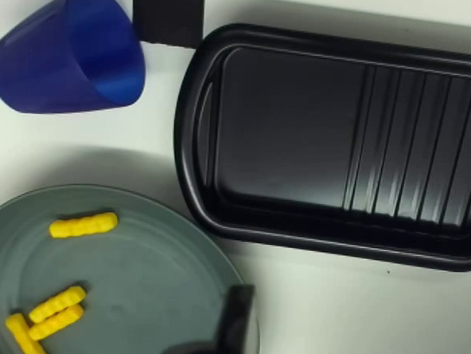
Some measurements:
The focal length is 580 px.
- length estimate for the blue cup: 101 millimeters
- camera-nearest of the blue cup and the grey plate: the blue cup
